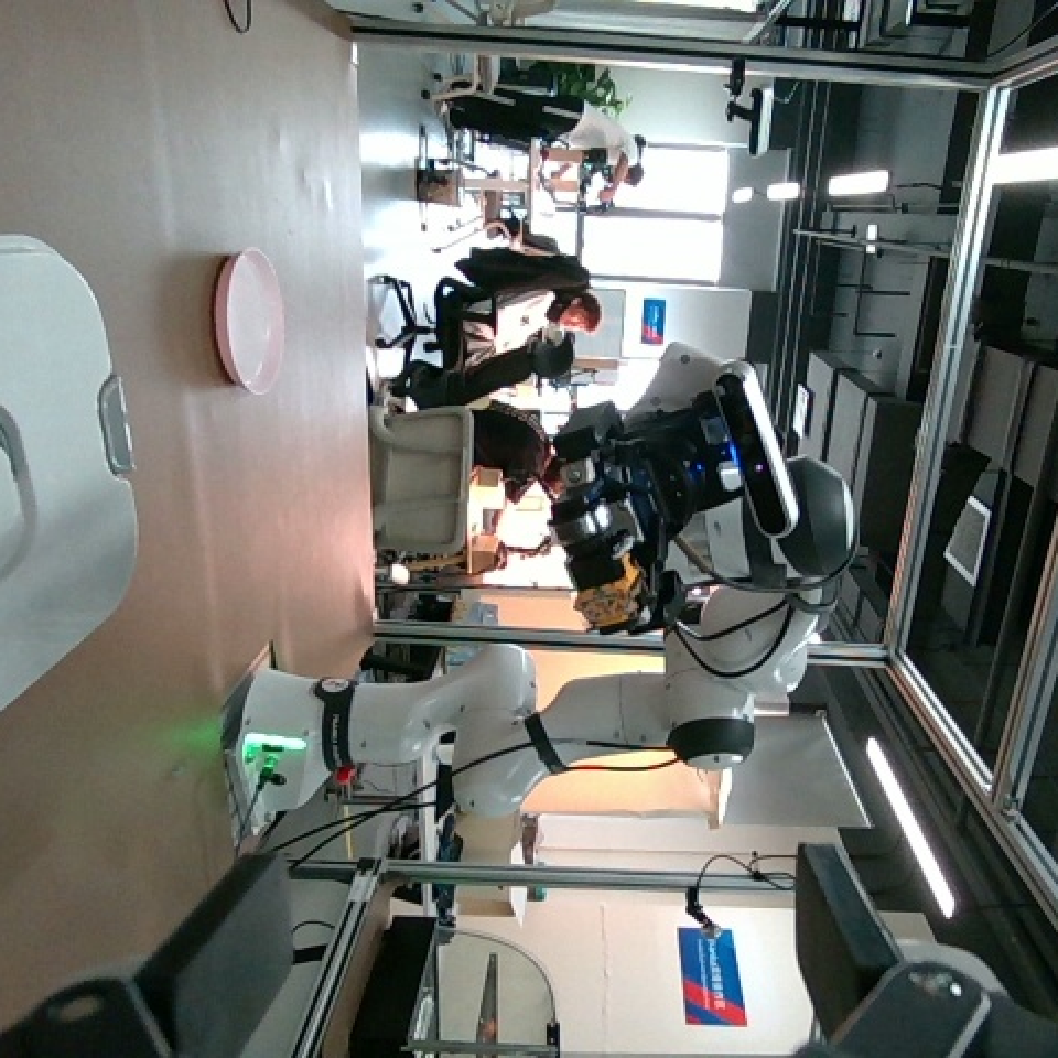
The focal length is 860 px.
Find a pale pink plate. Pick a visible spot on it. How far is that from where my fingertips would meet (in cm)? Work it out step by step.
Where the fingertips would meet: pixel (548, 861), depth ≈ 16.4 cm
Pale pink plate: pixel (250, 320), depth ≈ 107.9 cm
Forward = object depth - fingertip depth = 107.9 - 16.4 = 91.5 cm
Right of the fingertips ≈ -43.7 cm
Down from the fingertips ≈ -33.9 cm
Distance = √(forward² + right² + down²) = √(91.5² + (-43.7)² + (-33.9)²) = 106.9 cm
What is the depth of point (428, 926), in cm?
198.3
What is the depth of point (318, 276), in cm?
137.2
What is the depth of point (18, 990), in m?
0.704
